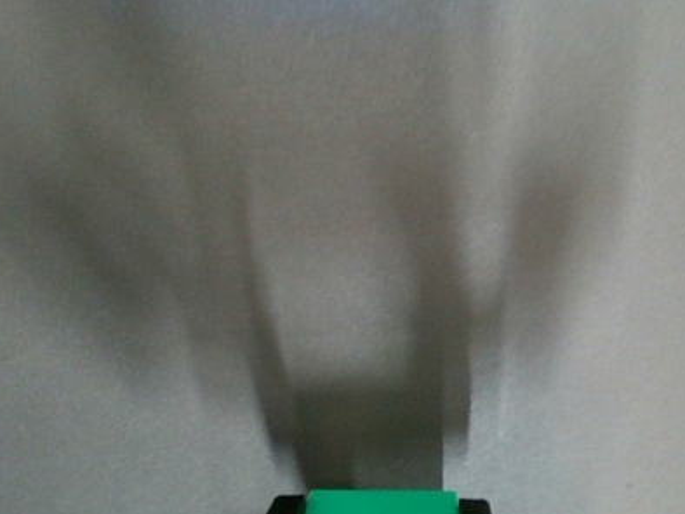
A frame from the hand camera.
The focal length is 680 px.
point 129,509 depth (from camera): 0.176 m
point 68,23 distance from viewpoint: 0.139 m
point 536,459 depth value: 0.167 m
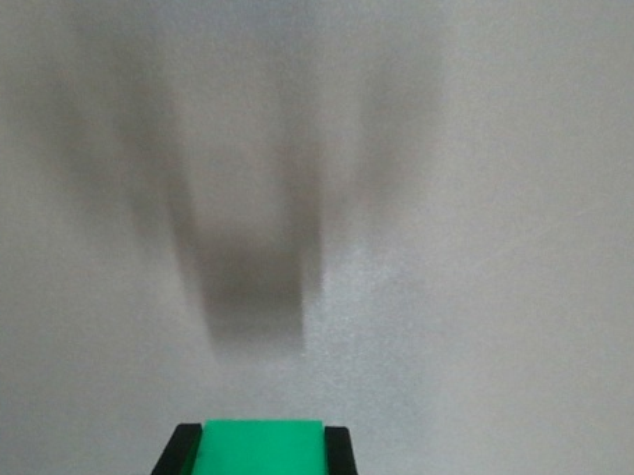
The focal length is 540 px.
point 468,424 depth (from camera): 0.226 m
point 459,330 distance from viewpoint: 0.210 m
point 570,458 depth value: 0.233 m
